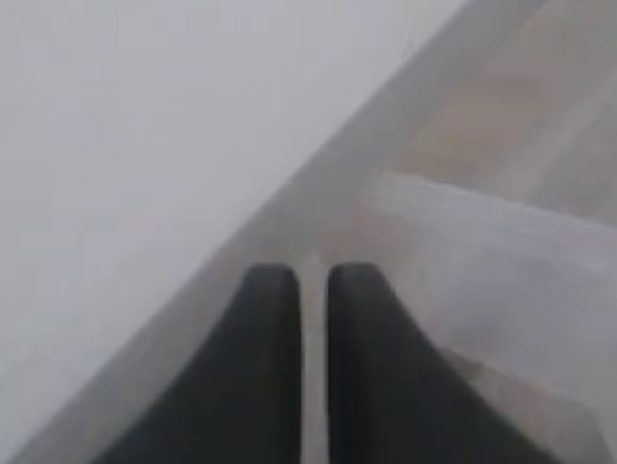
Operator: how about the spot at pixel (260, 306), is it farther than 160 mm from the camera
(yes/no)
Robot: No.
Operator: how about the spot at pixel (242, 410), is it farther than 200 mm from the camera
(yes/no)
Robot: No.
Operator: how about the spot at pixel (273, 371), is it farther than 200 mm from the camera
(yes/no)
Robot: No.
Operator: how about the spot at pixel (401, 404), is it farther than 50 mm from the camera
(yes/no)
Robot: Yes.
Operator: In three-dimensional space, how far apart are the spot at pixel (273, 371) and the spot at pixel (401, 404) in mm?
Robot: 14 mm.
